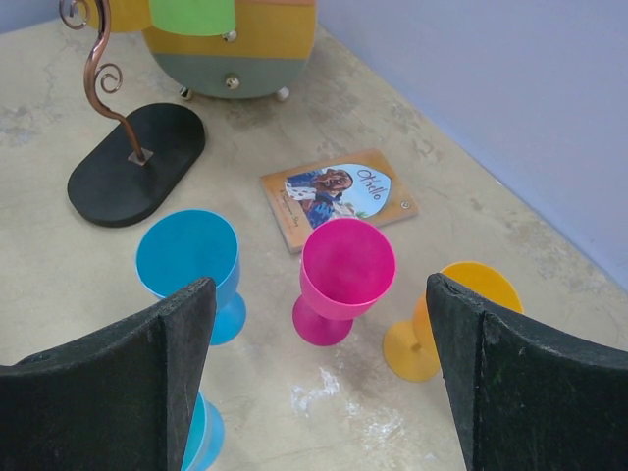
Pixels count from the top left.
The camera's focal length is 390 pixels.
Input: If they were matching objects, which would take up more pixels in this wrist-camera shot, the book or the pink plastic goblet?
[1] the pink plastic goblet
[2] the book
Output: 1
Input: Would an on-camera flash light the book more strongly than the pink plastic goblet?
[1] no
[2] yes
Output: 1
